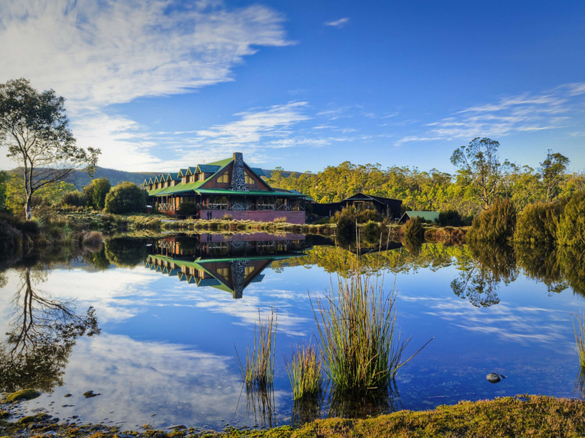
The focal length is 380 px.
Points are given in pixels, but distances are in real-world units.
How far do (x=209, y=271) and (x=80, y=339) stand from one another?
5779mm

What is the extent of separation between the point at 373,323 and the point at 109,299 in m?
5.71

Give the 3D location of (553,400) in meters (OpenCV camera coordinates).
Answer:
(2.14, 1.49, 3.15)

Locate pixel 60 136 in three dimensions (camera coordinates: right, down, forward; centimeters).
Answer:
(-1480, -527, 2453)

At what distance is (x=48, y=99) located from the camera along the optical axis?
23406 millimetres

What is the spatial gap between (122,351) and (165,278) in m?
5.50

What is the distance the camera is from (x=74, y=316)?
20.5ft

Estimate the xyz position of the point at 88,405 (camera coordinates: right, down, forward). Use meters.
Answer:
(-1.74, 1.59, 3.28)

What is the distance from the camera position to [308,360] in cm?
355

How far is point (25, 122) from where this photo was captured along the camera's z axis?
74.6 ft

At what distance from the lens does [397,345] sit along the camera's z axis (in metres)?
4.81

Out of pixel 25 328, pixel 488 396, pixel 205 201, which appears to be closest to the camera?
pixel 488 396

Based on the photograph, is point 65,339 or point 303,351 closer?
point 303,351

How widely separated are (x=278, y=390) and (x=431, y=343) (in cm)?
237

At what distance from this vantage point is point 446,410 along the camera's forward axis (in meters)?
3.04

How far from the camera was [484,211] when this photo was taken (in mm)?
20859

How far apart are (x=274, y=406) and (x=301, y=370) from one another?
1.36ft

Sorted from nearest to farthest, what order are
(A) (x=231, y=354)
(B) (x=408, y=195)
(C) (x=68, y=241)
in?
1. (A) (x=231, y=354)
2. (C) (x=68, y=241)
3. (B) (x=408, y=195)

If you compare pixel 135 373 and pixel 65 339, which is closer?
pixel 135 373

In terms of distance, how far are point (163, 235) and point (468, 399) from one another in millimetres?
23657

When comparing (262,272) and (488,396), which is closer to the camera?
(488,396)

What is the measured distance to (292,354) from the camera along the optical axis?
440 cm

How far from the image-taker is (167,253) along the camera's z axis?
49.5 feet
